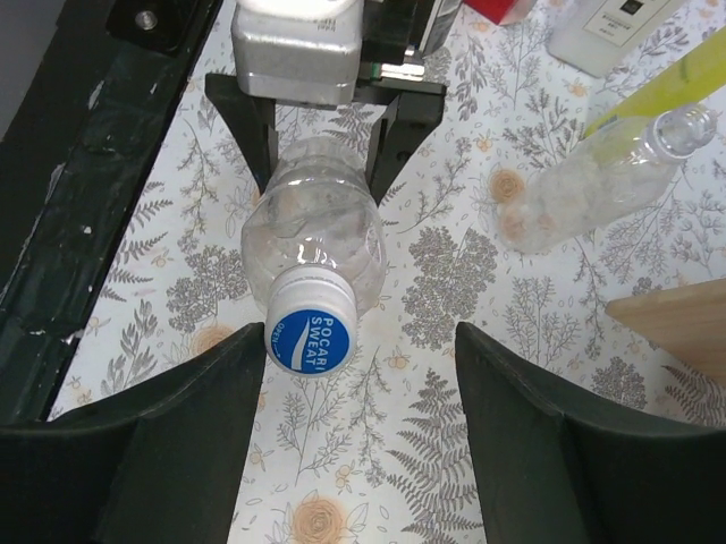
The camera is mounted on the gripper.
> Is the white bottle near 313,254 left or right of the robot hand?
left
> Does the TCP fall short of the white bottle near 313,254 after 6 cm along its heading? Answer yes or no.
No.
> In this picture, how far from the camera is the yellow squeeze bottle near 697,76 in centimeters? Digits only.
36.0
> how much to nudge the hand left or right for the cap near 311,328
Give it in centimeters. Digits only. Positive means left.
1.5
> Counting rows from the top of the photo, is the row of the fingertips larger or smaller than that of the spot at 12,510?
Smaller.
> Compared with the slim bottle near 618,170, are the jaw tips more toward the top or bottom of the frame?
Bottom.
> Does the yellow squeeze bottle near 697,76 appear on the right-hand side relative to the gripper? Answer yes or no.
Yes.
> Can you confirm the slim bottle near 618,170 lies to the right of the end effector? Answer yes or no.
Yes.
